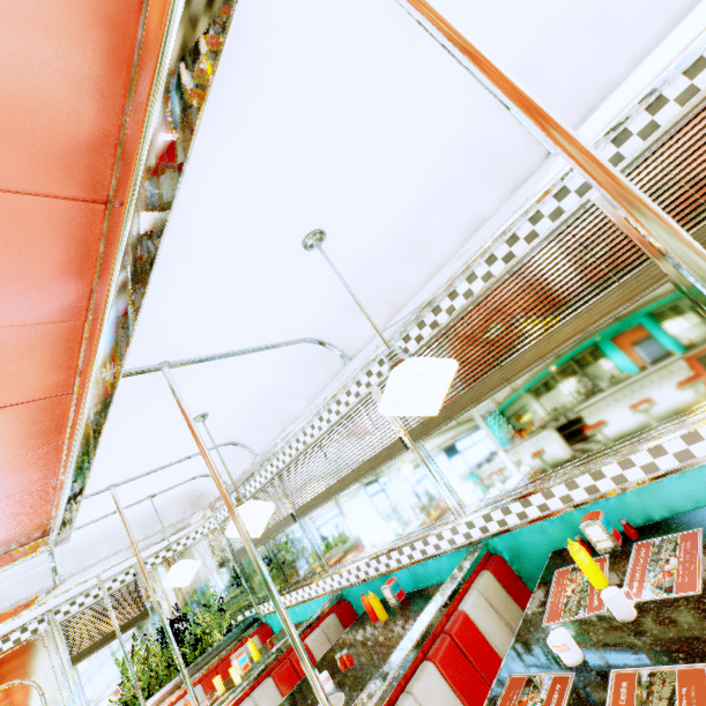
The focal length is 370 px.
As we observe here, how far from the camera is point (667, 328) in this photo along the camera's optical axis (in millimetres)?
1914

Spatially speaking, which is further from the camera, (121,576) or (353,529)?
(121,576)

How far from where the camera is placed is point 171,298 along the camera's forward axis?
1.75 metres

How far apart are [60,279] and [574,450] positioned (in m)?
2.80

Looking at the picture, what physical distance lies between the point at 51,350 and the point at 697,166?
3132 millimetres

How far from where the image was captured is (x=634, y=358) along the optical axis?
2.02 metres

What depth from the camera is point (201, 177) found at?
132cm

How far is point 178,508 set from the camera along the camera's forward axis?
5.18m

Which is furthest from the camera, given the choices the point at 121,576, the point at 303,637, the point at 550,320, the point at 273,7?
the point at 121,576

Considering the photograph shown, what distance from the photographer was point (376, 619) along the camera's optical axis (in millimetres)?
3082

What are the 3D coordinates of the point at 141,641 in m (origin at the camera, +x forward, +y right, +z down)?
(4.60, -2.68, 3.66)

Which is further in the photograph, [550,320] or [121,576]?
[121,576]

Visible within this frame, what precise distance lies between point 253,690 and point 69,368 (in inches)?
120

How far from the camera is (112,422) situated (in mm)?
2414

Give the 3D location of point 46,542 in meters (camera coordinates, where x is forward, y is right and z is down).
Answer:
(3.61, -3.04, 1.89)

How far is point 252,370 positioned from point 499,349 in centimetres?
186

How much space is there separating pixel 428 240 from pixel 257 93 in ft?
4.95

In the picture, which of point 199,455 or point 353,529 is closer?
point 353,529

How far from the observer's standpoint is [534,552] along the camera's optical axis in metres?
2.51

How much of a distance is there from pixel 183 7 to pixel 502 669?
261 centimetres

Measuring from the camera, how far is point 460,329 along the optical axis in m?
2.63

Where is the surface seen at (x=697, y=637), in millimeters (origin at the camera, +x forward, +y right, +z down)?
(1264, 1179, 974)

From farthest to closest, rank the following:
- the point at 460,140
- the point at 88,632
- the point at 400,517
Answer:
the point at 88,632 → the point at 400,517 → the point at 460,140
